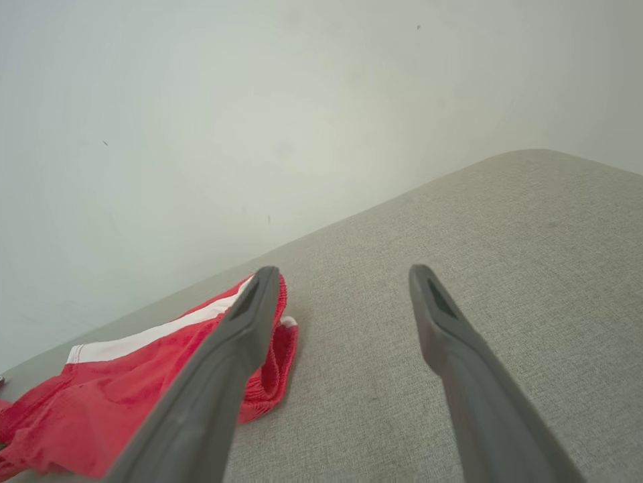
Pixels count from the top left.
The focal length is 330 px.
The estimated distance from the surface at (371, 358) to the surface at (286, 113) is 445 millimeters.
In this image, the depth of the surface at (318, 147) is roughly 575 millimeters.
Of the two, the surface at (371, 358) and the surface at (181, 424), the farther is the surface at (371, 358).
